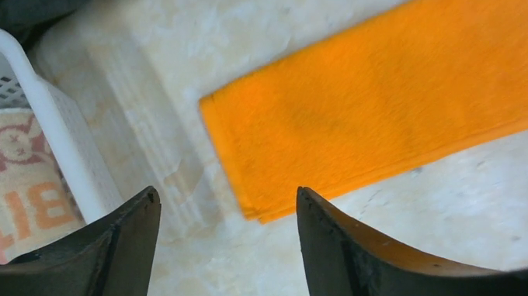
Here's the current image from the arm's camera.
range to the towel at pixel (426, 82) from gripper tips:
210 mm
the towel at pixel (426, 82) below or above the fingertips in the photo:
above
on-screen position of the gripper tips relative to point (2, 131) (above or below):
below
